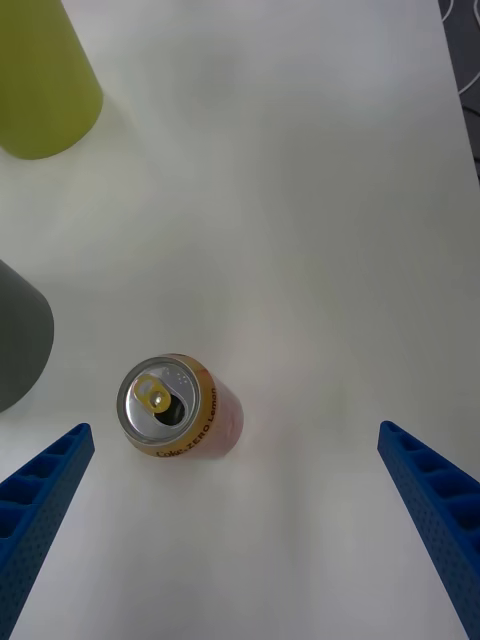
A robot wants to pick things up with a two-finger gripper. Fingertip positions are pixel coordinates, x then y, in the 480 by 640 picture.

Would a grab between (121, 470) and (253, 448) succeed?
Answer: No

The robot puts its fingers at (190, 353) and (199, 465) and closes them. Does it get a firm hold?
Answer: Yes

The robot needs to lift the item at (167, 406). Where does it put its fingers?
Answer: [[151, 472], [204, 348]]

